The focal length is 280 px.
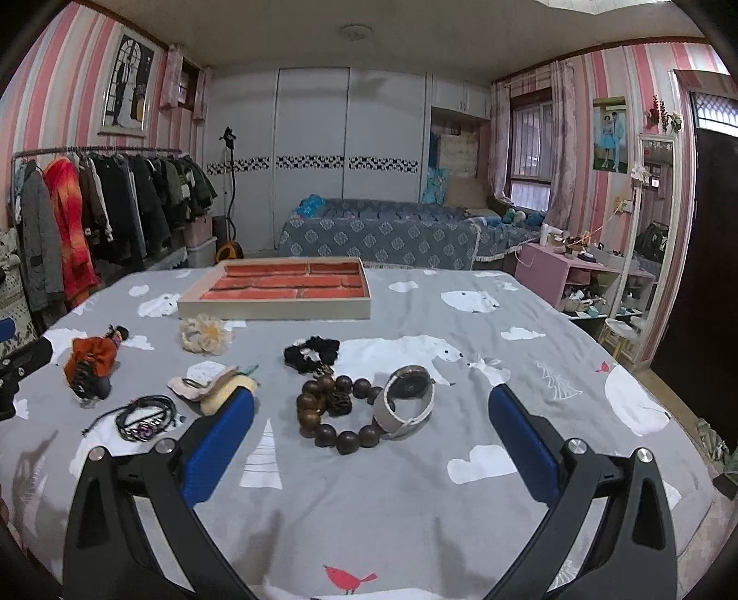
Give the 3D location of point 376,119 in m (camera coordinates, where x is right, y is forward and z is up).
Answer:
(0.090, 3.123, 2.373)

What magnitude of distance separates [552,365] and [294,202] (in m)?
3.65

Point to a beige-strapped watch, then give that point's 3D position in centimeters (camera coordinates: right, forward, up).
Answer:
(408, 404), at (3.9, 27.5, -10.3)

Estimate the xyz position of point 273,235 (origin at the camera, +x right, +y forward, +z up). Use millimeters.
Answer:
(-1291, 3589, 905)

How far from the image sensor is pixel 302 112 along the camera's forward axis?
2.97 metres

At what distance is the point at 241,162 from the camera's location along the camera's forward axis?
10.268 ft

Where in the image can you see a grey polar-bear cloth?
[507,351]

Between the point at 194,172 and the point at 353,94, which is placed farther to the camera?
the point at 353,94

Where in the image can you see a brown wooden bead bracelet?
(331, 412)

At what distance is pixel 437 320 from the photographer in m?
0.44

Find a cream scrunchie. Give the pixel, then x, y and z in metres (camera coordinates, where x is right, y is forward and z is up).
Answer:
(205, 334), at (-0.223, 0.338, -0.042)

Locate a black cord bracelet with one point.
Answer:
[145, 417]

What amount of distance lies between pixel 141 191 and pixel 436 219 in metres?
3.07

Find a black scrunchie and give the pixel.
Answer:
[311,352]

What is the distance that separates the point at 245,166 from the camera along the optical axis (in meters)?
3.17

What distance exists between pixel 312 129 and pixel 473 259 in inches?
106.33

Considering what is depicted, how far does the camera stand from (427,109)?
3.10 m

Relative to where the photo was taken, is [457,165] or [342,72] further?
[457,165]

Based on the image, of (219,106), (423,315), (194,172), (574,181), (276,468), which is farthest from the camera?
(219,106)

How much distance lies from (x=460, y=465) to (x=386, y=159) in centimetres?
376.4

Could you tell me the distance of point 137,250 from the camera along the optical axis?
140.7cm

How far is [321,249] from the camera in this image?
1.72 meters

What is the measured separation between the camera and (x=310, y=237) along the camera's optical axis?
1.68 metres
